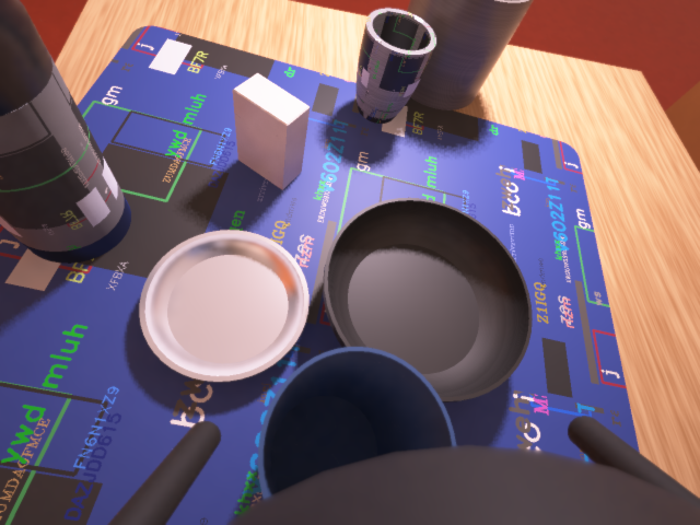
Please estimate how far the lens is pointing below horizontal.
roughly 60°
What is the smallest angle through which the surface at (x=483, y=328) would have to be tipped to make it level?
roughly 32°
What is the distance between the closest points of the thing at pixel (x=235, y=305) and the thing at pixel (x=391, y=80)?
roughly 15.3 centimetres
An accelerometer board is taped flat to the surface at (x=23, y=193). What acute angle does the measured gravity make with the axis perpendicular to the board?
roughly 90°
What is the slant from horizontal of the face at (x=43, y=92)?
roughly 89°
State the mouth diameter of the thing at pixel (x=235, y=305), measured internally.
roughly 8.9 centimetres
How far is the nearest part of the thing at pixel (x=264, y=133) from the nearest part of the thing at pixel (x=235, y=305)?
roughly 5.1 centimetres
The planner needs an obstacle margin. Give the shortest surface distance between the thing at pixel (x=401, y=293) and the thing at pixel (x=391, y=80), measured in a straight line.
roughly 9.9 centimetres
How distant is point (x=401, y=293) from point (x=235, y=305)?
roughly 10.9 centimetres
